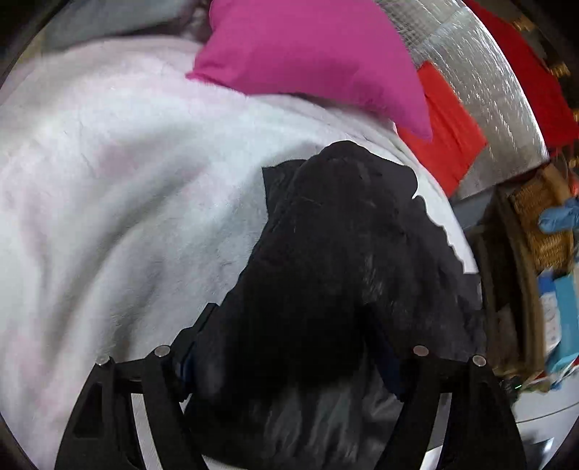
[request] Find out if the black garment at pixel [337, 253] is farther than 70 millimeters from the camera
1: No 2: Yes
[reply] 2
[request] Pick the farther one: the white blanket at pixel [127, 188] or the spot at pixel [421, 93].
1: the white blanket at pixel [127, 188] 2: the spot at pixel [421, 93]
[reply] 2
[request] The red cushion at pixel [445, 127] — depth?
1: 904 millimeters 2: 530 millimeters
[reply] 2
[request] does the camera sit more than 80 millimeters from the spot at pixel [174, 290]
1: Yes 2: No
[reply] 1
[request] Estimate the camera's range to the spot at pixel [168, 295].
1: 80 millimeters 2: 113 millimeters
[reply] 2
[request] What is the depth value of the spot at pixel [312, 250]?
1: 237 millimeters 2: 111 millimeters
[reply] 2
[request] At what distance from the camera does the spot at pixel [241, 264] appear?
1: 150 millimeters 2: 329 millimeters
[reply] 1
